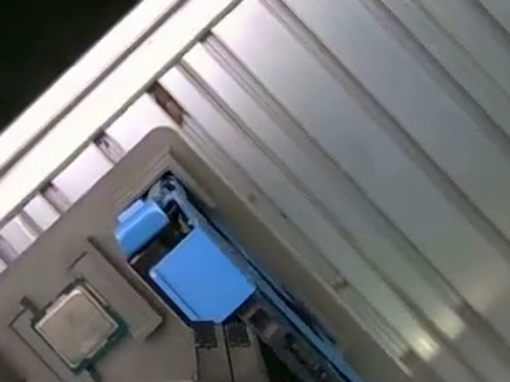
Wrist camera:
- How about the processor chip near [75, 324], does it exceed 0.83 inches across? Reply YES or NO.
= YES
